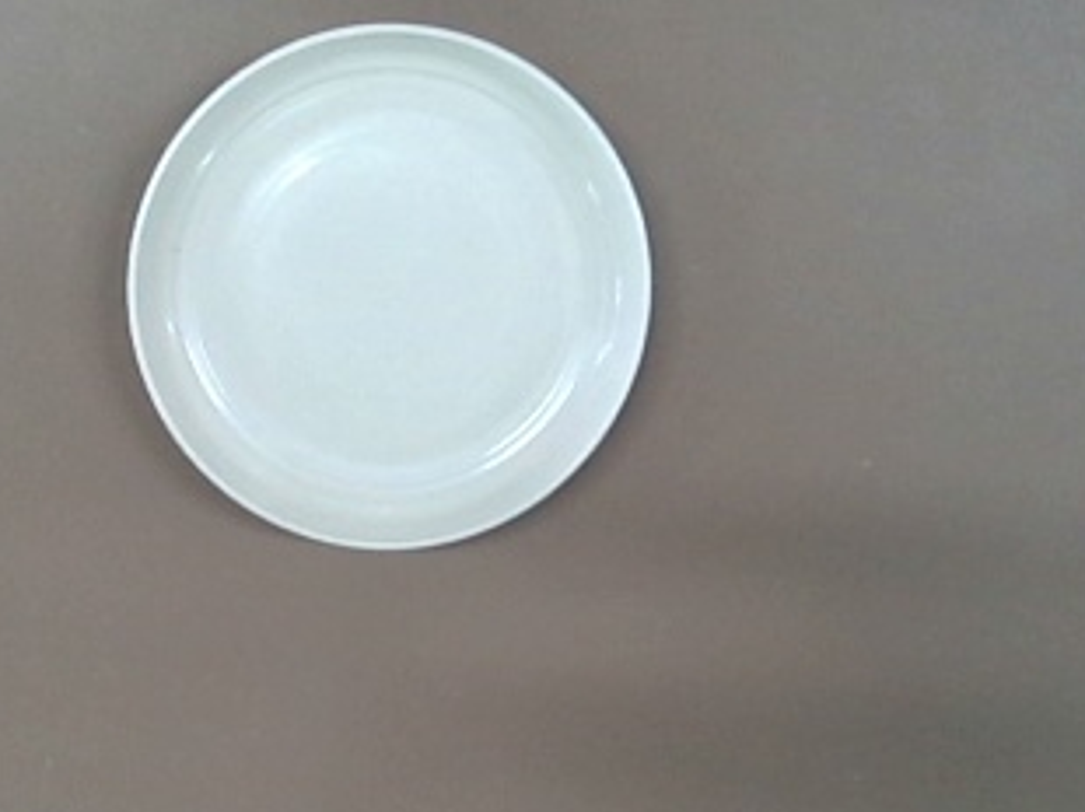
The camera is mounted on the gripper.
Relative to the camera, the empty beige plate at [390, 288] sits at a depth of 53.4 centimeters.
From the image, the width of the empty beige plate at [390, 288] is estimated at 20.0 centimeters.
